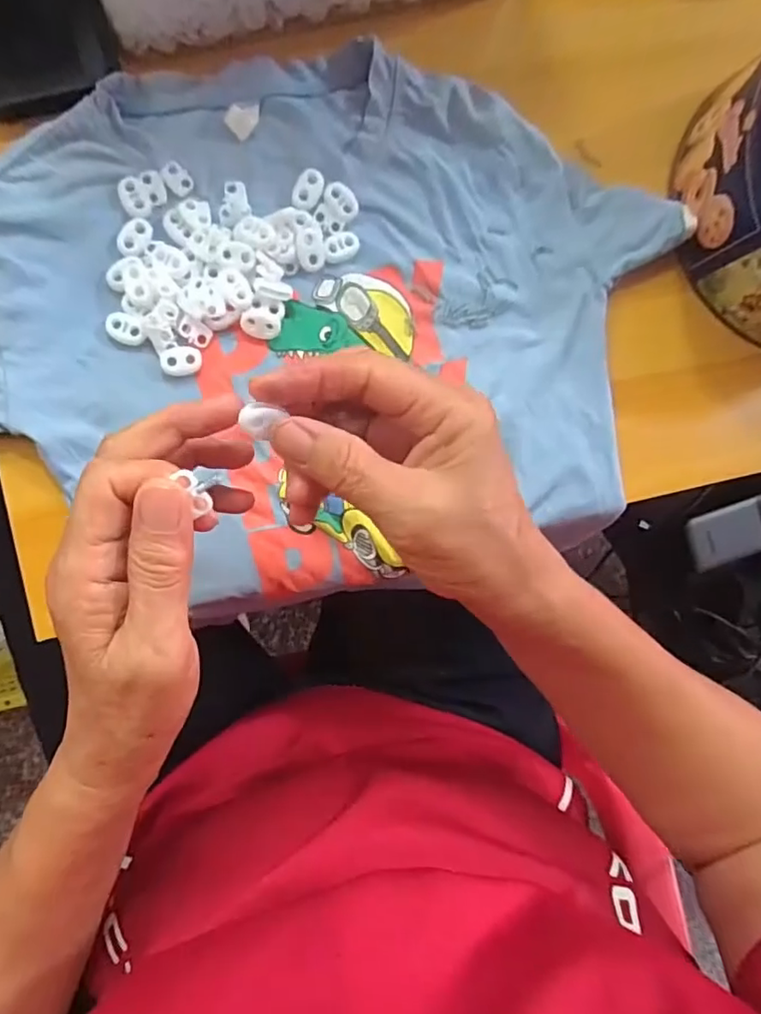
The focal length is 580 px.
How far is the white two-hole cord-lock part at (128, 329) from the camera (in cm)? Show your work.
Edges: (105, 329), (143, 329)
True span ≈ 2.1 cm
Span in the image = 143 - 105 = 38 px
Distance = focal length * true span / span in the image = 580 * 2.1 / 38 = 32.1 cm
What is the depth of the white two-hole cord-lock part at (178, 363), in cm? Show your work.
Edges: (159, 361), (202, 361)
True span ≈ 2.4 cm
Span in the image = 202 - 159 = 43 px
Distance = focal length * true span / span in the image = 580 * 2.4 / 43 = 32.4 cm
